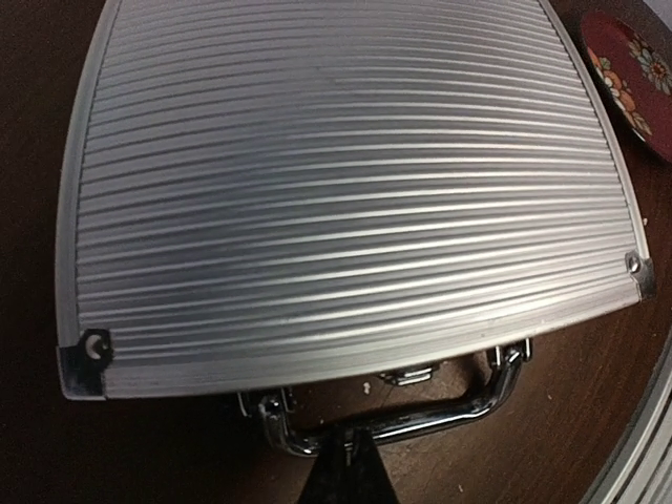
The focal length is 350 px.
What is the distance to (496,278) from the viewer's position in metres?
0.092

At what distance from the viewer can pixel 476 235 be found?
0.309 feet

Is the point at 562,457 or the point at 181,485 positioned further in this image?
the point at 562,457

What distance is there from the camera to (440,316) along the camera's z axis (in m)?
0.089

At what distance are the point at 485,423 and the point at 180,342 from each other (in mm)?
138

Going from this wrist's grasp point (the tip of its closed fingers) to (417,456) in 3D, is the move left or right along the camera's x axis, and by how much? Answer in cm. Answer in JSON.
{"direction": "right", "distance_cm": 3.1}

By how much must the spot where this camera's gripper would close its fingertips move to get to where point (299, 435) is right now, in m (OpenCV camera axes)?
(-0.019, 0.017, 0.037)

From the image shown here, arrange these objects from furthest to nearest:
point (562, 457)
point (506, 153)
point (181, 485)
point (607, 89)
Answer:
point (607, 89)
point (562, 457)
point (181, 485)
point (506, 153)

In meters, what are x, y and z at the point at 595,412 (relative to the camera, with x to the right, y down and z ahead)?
(0.143, 0.085, 0.155)

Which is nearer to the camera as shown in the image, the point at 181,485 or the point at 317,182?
the point at 317,182

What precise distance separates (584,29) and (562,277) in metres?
0.242

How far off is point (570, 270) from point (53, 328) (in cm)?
21.5

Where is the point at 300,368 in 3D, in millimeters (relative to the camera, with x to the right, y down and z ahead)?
(-11, 25, 81)

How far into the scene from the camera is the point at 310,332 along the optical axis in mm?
84

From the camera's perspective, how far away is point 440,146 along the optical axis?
97 millimetres

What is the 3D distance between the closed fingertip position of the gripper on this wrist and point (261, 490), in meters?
0.069

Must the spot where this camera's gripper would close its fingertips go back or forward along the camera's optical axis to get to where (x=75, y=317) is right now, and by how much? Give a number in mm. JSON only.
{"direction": "back", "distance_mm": 18}

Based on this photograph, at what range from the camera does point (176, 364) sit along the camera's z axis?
78mm

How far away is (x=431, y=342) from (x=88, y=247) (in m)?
0.096

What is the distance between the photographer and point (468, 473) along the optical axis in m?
0.141

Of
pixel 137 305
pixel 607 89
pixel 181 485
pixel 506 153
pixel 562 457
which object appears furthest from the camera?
pixel 607 89

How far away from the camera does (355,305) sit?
0.087m

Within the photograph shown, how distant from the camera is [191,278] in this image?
3.22 inches

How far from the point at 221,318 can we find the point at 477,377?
120 millimetres

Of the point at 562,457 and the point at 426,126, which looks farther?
the point at 562,457

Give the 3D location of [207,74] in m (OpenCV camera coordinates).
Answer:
(-0.042, -0.058, 0.092)

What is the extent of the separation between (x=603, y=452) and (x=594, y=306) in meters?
0.136
